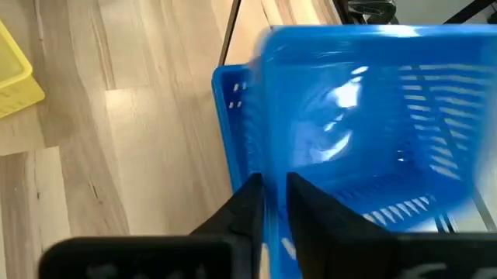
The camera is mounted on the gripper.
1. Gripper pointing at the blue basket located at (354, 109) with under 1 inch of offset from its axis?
No.
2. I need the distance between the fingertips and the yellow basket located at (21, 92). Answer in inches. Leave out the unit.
8.5
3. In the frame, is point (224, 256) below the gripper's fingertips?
Yes.
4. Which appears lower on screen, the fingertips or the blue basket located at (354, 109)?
The fingertips.
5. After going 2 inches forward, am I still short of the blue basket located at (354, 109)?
Yes.
